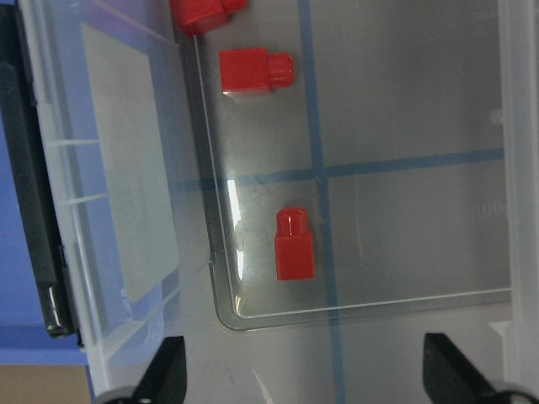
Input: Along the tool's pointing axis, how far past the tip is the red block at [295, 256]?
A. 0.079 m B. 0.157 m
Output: B.
